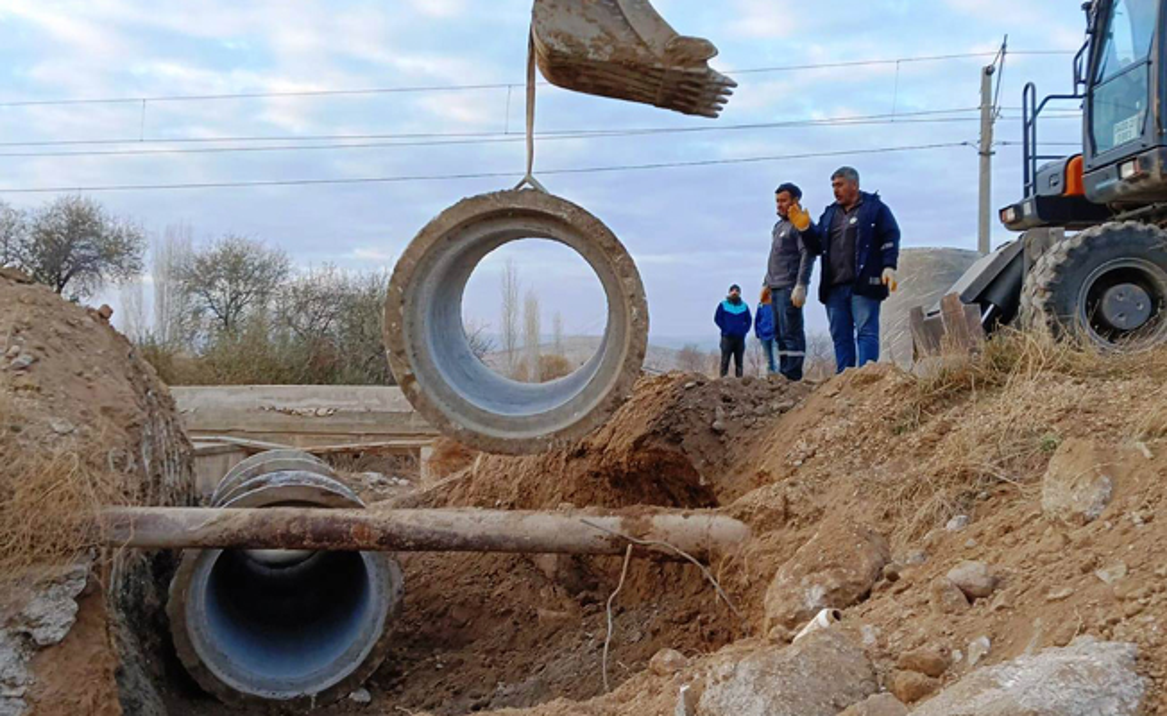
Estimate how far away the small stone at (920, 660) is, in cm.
301.8
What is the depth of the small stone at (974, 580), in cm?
331.4
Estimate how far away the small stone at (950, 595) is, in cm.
327.7
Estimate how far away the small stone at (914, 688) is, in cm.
293.8
